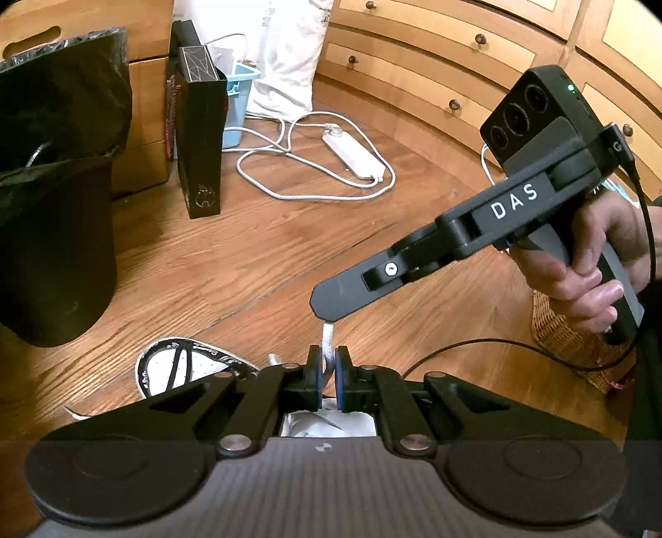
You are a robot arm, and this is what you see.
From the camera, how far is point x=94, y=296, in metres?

0.287 metres

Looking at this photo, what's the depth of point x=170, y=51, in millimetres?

352 millimetres

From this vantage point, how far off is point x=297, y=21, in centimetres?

59.7 centimetres

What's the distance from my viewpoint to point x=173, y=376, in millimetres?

238 millimetres

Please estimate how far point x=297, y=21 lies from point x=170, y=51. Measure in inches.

16.8 inches

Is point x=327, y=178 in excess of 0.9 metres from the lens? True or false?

false

